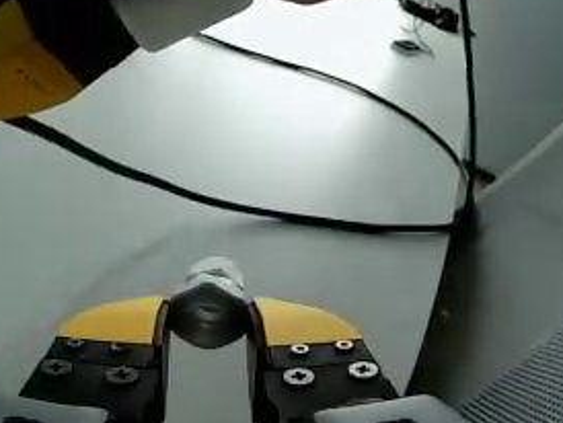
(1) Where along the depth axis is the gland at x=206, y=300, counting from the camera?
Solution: about 12.1 cm
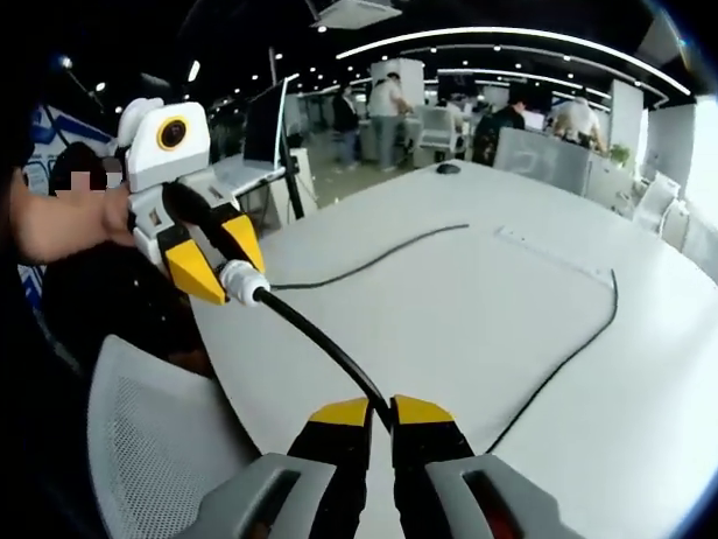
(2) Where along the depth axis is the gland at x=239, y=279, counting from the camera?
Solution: about 11.9 cm
